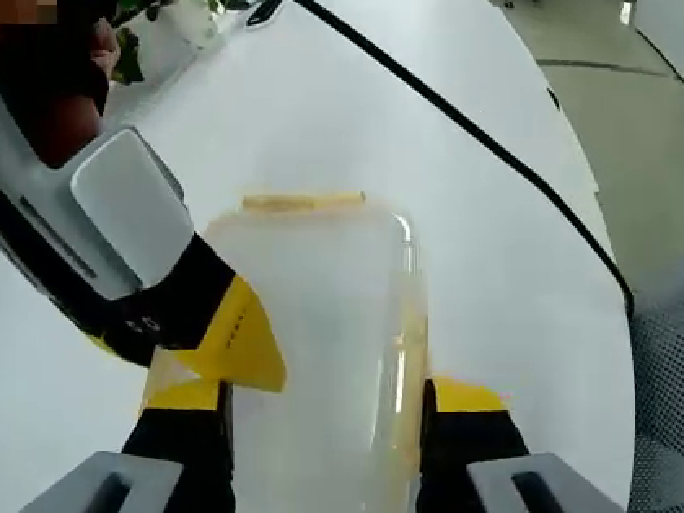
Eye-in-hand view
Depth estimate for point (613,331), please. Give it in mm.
~159 millimetres
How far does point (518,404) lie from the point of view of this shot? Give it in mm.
~160 millimetres
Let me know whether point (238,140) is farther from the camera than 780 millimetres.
No
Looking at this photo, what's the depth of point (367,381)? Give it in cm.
~17.7 centimetres
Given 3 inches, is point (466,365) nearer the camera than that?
No
